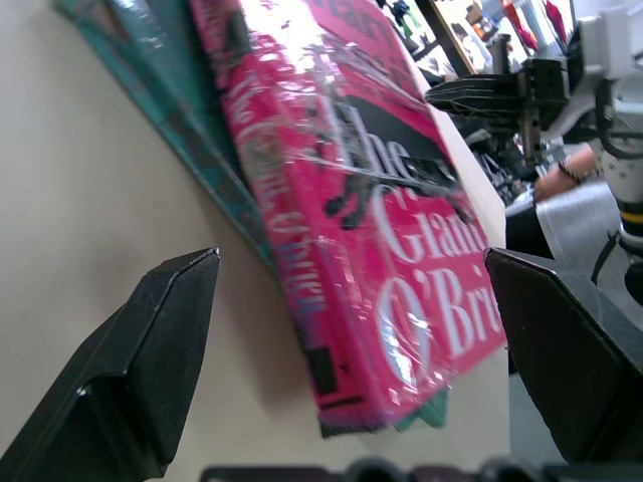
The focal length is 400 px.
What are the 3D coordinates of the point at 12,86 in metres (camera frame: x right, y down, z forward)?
(-0.103, -0.052, 0.130)

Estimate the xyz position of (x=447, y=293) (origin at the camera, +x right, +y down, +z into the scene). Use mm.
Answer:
(55, 23, 174)

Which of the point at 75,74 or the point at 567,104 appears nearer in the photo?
the point at 75,74

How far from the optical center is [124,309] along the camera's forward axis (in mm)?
67

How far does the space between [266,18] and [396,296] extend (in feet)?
0.413

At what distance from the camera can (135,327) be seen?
0.064m

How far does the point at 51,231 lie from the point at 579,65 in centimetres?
32.1

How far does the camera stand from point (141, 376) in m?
0.061

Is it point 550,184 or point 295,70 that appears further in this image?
point 550,184

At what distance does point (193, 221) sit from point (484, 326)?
14.0cm

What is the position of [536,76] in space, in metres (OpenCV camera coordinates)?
(0.155, -0.120, 0.283)

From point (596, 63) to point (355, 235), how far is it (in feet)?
0.767

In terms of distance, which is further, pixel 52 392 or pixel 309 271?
pixel 309 271

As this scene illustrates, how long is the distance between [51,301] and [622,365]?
13.1 cm

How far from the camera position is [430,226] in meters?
0.191

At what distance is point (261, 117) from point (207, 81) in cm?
4.2

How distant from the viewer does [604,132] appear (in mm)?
297

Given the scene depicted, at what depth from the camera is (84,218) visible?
0.419 feet

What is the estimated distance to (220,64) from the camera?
157 millimetres

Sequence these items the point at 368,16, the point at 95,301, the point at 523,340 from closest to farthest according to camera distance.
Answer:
the point at 523,340, the point at 95,301, the point at 368,16

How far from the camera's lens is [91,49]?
6.24 inches

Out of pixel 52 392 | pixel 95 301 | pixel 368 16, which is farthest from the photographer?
pixel 368 16

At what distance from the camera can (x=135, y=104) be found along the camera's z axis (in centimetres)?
16.4
